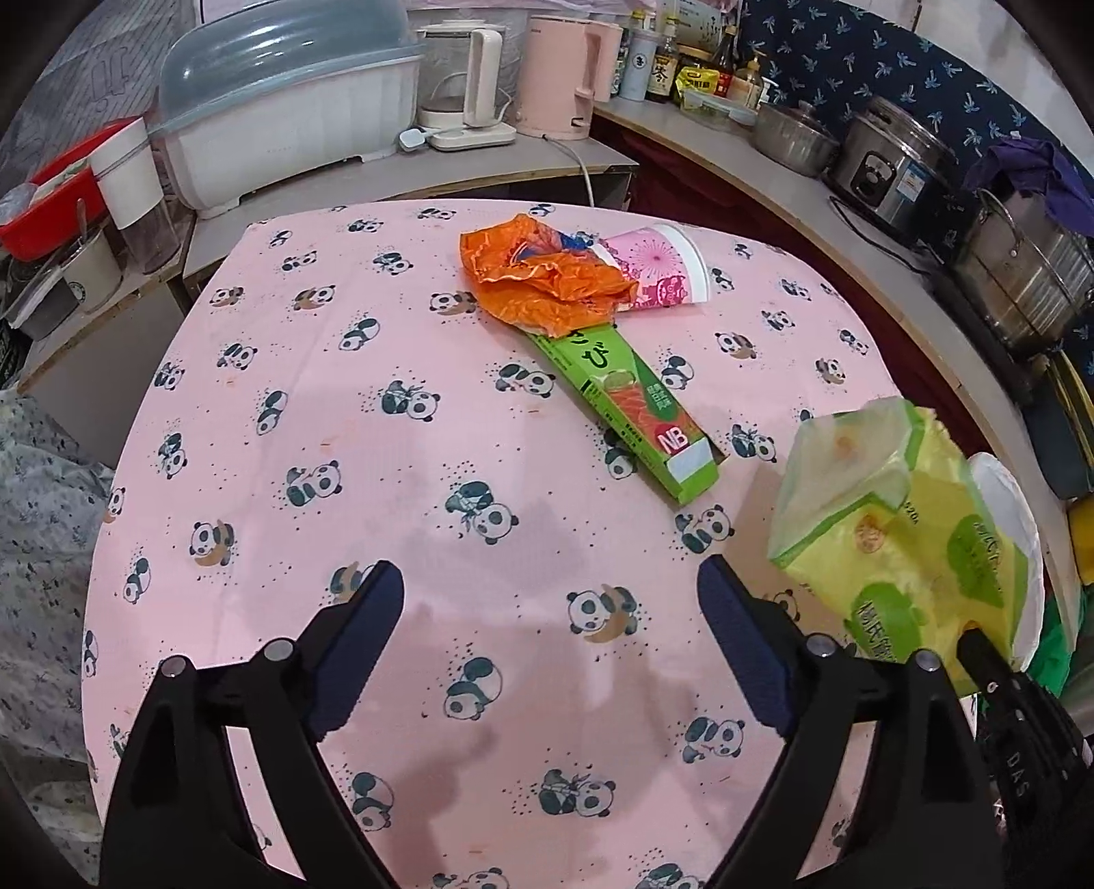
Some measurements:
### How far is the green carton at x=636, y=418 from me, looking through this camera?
22.4 centimeters

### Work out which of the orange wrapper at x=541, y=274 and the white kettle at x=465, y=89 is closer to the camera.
the orange wrapper

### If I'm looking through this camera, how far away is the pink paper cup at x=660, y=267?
28.7 centimeters

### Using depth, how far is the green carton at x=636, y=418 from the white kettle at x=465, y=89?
65.1 centimeters

